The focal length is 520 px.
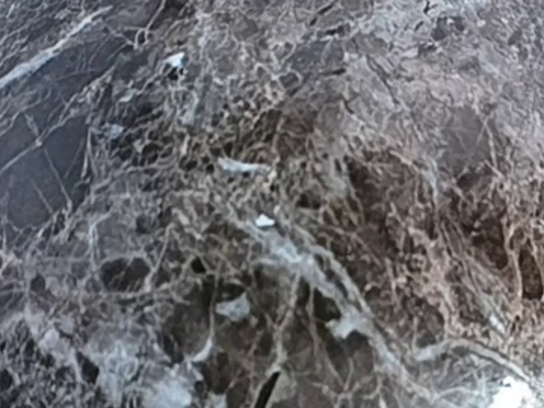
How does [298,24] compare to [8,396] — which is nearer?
[8,396]

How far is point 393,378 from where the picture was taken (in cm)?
10.1

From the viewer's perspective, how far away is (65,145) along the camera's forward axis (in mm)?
115

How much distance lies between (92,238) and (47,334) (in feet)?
0.078

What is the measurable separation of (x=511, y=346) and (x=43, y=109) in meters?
0.122

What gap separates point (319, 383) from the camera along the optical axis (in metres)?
0.101

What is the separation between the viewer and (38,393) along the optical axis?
10.0 cm

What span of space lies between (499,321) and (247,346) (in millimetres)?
55

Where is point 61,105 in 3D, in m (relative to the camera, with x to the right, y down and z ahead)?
(-0.051, -0.024, 0.118)

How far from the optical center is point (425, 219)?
0.360 feet

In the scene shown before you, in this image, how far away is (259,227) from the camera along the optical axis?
0.110m

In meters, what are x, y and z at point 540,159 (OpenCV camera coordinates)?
(0.065, -0.011, 0.114)

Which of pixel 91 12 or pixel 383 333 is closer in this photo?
pixel 383 333

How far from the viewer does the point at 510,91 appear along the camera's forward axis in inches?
4.66

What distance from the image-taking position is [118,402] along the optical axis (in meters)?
0.100

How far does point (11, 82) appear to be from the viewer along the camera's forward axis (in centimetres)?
12.0

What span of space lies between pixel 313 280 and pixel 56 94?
0.249 ft

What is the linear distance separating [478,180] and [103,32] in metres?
0.098

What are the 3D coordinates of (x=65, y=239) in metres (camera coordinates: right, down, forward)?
(-0.046, 0.008, 0.109)

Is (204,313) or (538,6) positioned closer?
(204,313)
